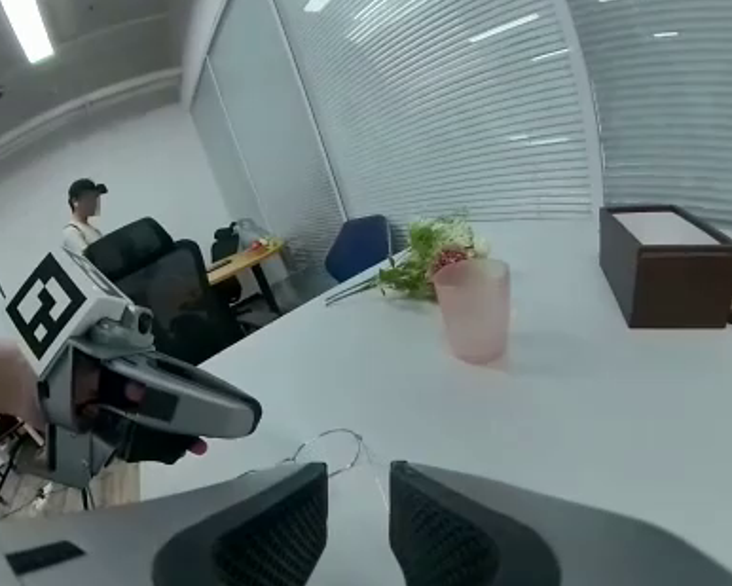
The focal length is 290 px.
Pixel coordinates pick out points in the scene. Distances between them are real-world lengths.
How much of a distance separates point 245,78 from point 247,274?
1.88m

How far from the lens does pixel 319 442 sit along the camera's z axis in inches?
9.94

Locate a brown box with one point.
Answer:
(668,266)

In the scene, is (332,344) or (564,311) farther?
(332,344)

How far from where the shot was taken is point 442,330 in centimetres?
37.6

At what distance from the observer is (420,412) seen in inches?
10.07

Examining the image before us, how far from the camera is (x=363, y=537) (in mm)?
157

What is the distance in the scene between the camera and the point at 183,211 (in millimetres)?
2704

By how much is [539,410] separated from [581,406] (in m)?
0.04

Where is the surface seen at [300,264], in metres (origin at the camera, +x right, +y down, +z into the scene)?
(-0.484, -0.216, 2.109)

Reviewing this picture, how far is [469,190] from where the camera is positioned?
0.88 m

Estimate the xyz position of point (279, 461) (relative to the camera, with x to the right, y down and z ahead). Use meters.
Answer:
(-0.083, 0.161, 0.241)

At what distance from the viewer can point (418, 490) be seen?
8.0 centimetres

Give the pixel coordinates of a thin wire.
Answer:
[359,439]

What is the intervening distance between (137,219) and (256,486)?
3459 millimetres

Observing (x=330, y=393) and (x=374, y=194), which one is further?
(x=374, y=194)

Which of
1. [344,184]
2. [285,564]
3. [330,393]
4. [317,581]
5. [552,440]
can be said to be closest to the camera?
[285,564]

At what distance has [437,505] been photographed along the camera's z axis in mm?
71

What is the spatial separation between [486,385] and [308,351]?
0.874ft
